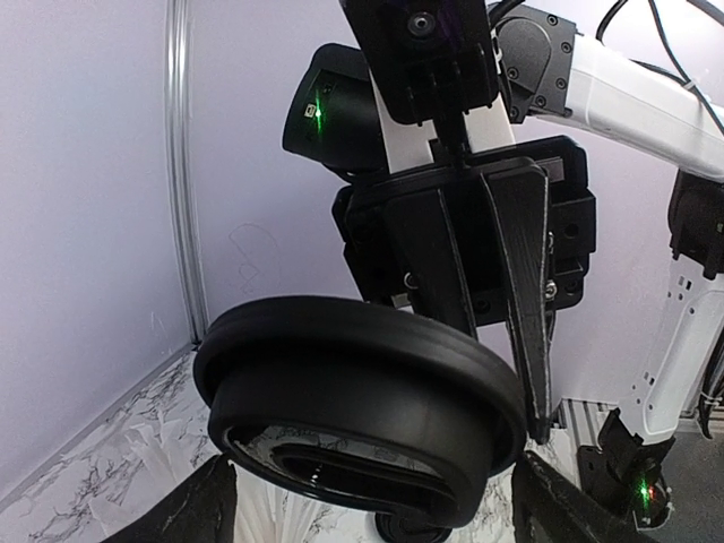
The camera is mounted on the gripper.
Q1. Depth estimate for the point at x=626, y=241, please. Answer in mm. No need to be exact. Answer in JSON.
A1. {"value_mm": 476}

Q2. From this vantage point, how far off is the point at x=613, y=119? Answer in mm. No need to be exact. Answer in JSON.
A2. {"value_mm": 185}

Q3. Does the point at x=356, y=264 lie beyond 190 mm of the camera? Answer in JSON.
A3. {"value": false}

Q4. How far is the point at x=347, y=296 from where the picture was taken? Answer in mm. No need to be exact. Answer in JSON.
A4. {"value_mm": 638}

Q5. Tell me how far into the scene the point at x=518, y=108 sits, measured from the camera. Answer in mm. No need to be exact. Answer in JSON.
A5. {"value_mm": 176}

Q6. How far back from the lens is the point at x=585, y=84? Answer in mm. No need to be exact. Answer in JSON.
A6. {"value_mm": 175}

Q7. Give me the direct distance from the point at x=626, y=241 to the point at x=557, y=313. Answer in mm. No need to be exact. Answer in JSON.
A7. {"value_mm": 157}

